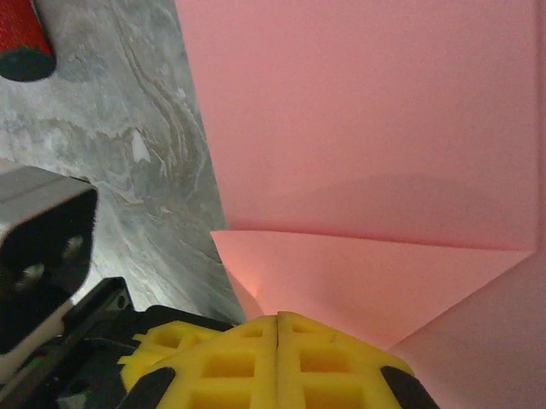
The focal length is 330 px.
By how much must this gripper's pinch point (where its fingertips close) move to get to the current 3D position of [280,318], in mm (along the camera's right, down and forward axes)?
(1, -6, -7)

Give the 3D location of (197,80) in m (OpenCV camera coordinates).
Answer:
(-0.029, -0.048, 0.128)

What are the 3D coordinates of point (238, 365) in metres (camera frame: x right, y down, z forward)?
(-0.008, 0.035, 0.072)

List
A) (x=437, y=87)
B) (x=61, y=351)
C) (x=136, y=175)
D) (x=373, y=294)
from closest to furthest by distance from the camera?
(x=437, y=87) → (x=373, y=294) → (x=61, y=351) → (x=136, y=175)

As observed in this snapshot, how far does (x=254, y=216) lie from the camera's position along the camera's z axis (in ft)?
0.399

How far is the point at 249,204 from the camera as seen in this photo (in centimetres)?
12.2

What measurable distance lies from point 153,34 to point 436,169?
13.0cm

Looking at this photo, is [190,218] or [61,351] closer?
[61,351]

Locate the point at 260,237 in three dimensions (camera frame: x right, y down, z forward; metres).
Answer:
(-0.005, 0.012, 0.120)

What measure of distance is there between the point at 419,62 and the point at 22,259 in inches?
4.31

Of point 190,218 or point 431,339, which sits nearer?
point 431,339

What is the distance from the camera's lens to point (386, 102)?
0.251ft

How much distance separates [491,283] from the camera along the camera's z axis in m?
0.069

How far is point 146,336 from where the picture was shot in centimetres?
12.5

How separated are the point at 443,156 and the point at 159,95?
126 mm

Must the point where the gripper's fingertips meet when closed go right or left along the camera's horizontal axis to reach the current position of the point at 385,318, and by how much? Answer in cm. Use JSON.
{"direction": "right", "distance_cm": 2.9}

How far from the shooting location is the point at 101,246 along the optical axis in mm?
284

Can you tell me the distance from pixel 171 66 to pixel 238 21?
47 millimetres

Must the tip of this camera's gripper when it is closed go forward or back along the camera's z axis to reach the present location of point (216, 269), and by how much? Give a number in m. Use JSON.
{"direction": "forward", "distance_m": 0.058}

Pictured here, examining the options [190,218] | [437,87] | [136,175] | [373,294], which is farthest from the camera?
[136,175]

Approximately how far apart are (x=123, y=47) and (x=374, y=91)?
0.144 m

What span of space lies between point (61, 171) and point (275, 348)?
33.9cm

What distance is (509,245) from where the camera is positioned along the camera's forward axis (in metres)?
0.065

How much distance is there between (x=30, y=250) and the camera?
9.0 cm

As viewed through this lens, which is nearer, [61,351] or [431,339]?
[431,339]

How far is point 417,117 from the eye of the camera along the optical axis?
0.072m

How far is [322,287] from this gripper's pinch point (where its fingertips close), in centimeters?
2.0
